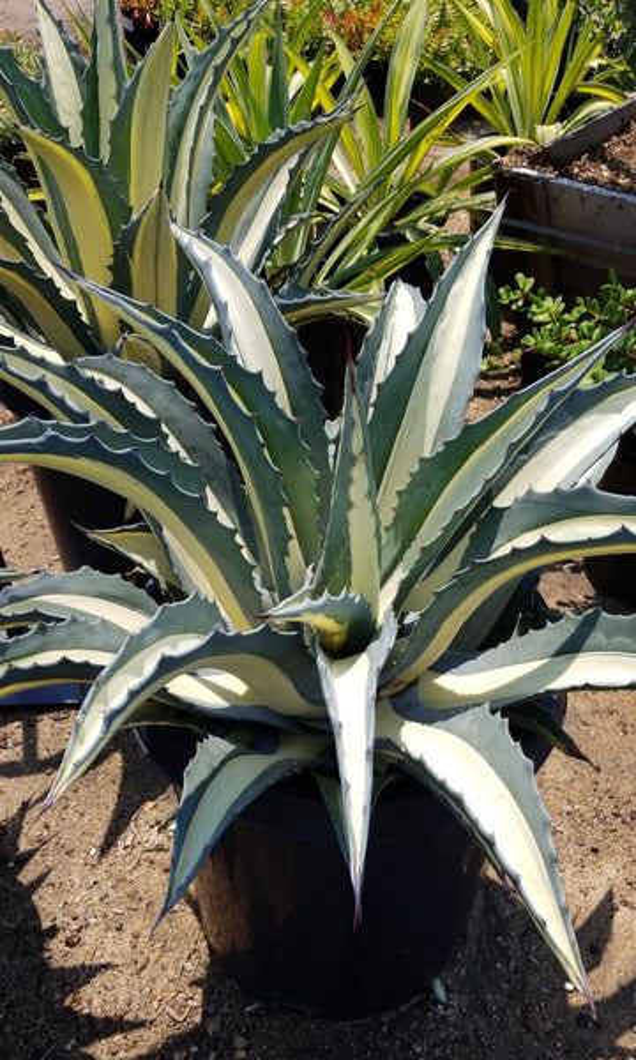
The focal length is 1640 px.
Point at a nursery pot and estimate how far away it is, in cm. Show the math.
Pixel: (313, 894)
Endpoints: (204, 866), (465, 926)
Size in the image = sqrt((465 - 204)^2 + (926 - 866)^2) = 268 px
Actual size ≈ 27.0 cm
Depth = focal length * actual size / size in the image = 1640 * 27.0 / 268 = 165.2 cm
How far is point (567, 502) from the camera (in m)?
1.40
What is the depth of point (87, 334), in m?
2.04
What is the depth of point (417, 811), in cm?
150.3
